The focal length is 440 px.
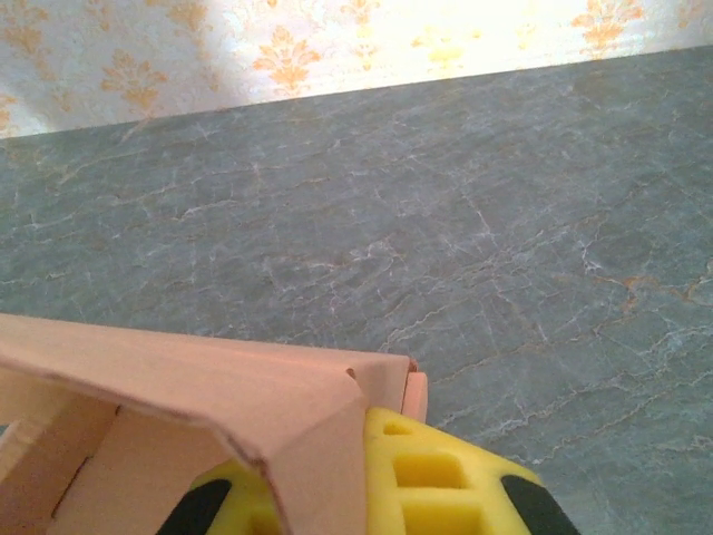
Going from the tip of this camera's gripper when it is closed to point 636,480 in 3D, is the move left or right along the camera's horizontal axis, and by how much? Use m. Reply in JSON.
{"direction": "right", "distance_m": 0.107}

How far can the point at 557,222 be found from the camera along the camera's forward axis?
26.8 centimetres

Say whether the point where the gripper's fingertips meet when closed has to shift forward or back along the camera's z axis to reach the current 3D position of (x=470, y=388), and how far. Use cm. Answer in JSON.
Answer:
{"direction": "forward", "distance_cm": 10.8}

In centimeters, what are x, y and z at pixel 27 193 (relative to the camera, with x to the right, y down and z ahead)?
(-27.3, -5.8, 35.3)

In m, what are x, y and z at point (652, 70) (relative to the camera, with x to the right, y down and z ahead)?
(0.256, -0.170, 0.379)

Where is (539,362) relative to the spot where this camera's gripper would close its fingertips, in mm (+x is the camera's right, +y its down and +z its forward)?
(85, 12, 113)

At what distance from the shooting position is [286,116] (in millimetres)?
392

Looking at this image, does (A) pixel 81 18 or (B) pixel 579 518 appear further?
(A) pixel 81 18

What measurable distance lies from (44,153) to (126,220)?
16.1 centimetres

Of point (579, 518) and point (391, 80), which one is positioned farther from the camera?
point (391, 80)

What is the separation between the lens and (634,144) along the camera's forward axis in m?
0.312

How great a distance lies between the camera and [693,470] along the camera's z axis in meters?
0.169

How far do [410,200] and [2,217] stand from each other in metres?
0.313

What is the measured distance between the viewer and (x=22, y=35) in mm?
363

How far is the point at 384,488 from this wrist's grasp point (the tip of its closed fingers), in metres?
0.032

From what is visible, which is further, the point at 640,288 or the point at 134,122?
the point at 134,122

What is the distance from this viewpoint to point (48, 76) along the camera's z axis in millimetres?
387

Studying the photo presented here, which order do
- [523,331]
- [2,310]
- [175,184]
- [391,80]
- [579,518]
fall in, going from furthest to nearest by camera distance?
[391,80] > [175,184] > [2,310] > [523,331] > [579,518]

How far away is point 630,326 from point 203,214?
27.2 cm

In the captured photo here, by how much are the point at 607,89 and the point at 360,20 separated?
0.718 ft

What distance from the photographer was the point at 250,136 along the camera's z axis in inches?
14.80

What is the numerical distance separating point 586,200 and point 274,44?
0.940 feet

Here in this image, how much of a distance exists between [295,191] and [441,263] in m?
0.124

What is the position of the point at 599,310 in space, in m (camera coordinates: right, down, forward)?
(0.123, 0.024, 0.222)

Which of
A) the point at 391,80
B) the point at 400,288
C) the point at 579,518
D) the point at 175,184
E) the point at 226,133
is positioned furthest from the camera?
the point at 391,80

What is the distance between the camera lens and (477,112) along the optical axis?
36.4cm

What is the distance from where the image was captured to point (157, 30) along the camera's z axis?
366mm
